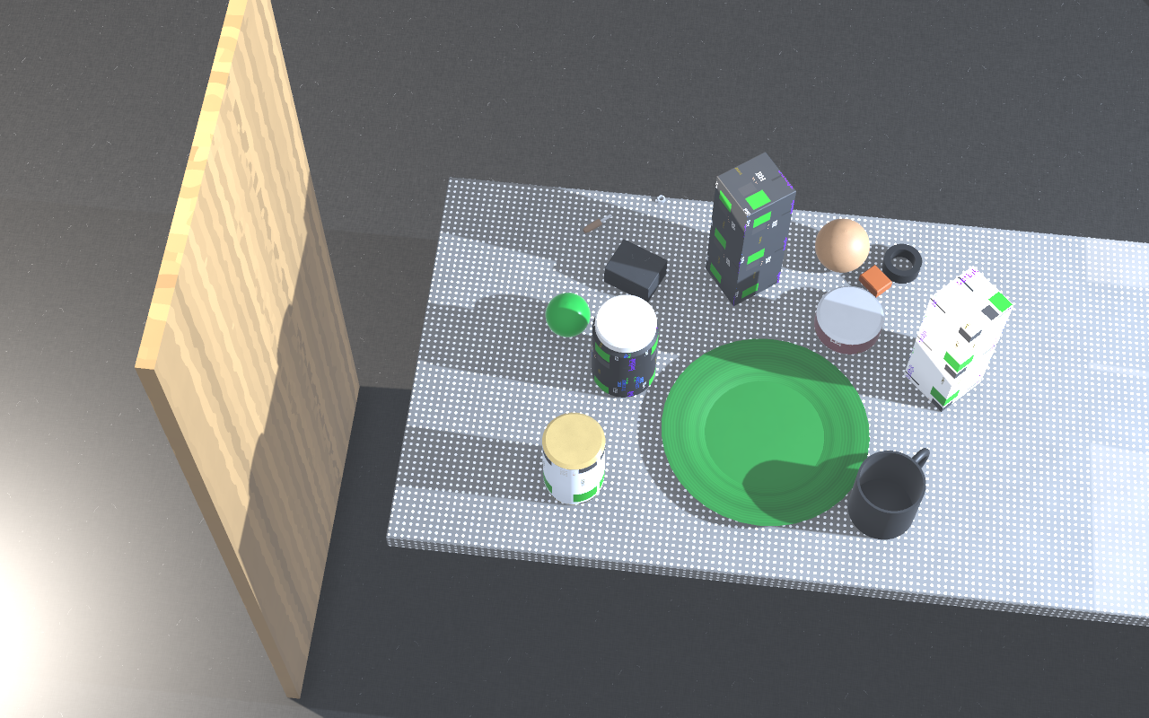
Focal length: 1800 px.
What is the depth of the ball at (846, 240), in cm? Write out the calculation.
Real size ≈ 6.8 cm
Edge pixels: (823, 264), (861, 226)
Apparent size = √((861 − 823)² + (264 − 226)²) = 54 px
Depth = focal length × real size ÷ apparent size = 1800 × 6.8 ÷ 54 = 226.7 cm
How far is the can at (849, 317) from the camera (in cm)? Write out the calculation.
Real size ≈ 9.0 cm
Edge pixels: (840, 353), (857, 287)
Apparent size = √((857 − 840)² + (353 − 287)²) = 68 px
Depth = focal length × real size ÷ apparent size = 1800 × 9.0 ÷ 68 = 238.2 cm
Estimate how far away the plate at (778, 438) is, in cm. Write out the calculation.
Real size ≈ 25.1 cm
Edge pixels: (671, 387), (856, 476)
Apparent size = √((856 − 671)² + (476 − 387)²) = 205 px
Depth = focal length × real size ÷ apparent size = 1800 × 25.1 ÷ 205 = 220.4 cm
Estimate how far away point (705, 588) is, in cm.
284.6
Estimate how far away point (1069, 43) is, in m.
3.354
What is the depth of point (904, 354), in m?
2.276
